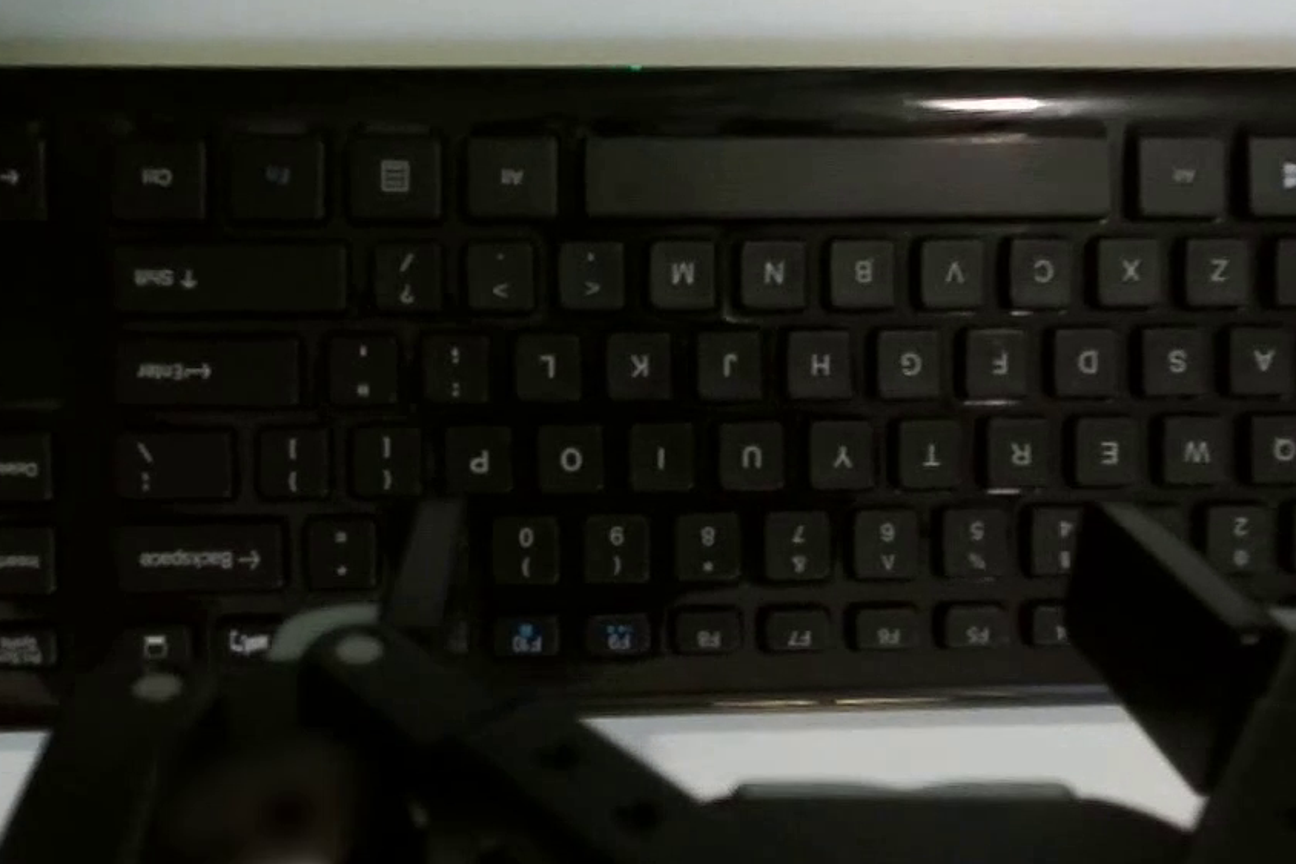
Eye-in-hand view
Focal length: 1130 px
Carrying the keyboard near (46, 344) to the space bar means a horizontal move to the right in the frame.
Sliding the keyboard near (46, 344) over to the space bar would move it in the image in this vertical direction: up.
